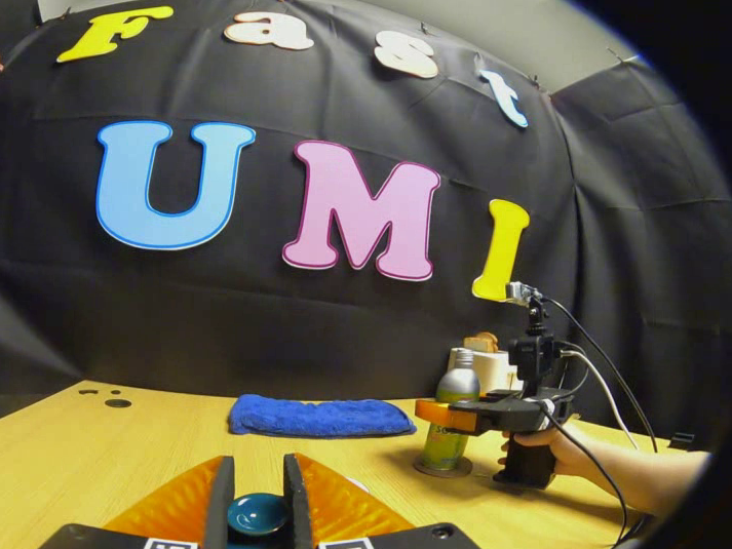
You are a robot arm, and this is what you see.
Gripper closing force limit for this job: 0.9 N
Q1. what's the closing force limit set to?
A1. The closing force limit is 0.9 N.

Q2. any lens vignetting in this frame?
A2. Yes, the right-hand corners are cut off by a dark curved edge.

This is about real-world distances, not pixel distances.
Q3. Report the point-to-point distance between point x=484, y=112 and point x=106, y=121.
A3. 1.128 meters

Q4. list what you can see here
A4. A wooden table, a blue cloth, a silver and green bottle-shaped container, a hand-held gripper with a camera and cables, a hand and forearm, a small teal round item between orange gripper fingers, and colored letters on a black curtain.

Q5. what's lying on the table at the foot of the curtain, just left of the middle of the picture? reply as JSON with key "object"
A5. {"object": "folded blue cloth"}

Q6. Between the point located at x=257, y=514 and point x=430, y=191, how far is it?
A6. 0.889 meters

Q7. depth from camera for the point located at x=257, y=514
A7. 0.082 meters

Q8. camera to point x=484, y=112 distance pls
A8. 0.984 meters

